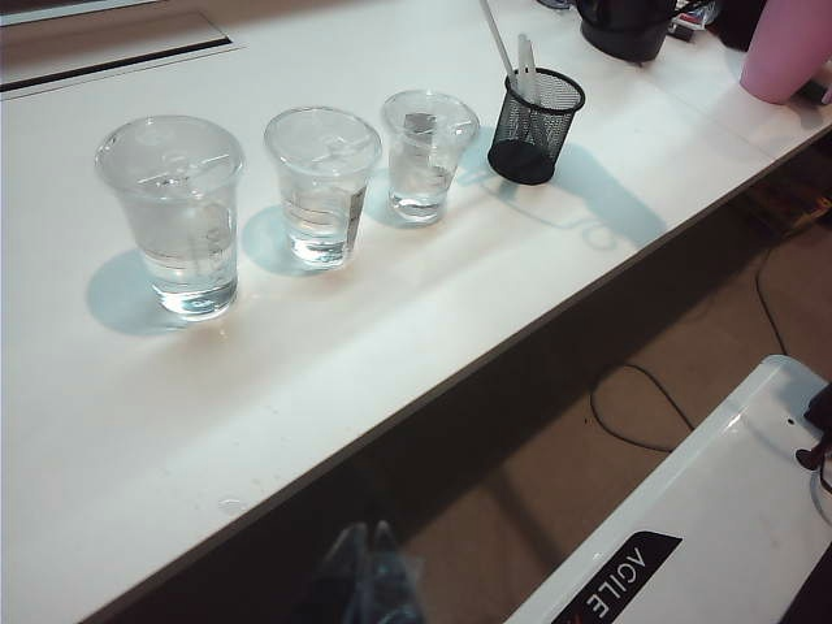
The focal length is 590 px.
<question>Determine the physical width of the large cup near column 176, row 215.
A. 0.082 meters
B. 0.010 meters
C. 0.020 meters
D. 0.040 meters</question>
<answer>A. 0.082 meters</answer>
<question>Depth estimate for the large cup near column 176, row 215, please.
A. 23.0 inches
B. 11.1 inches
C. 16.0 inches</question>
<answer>C. 16.0 inches</answer>
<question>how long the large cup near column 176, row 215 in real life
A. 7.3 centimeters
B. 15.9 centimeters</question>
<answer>B. 15.9 centimeters</answer>
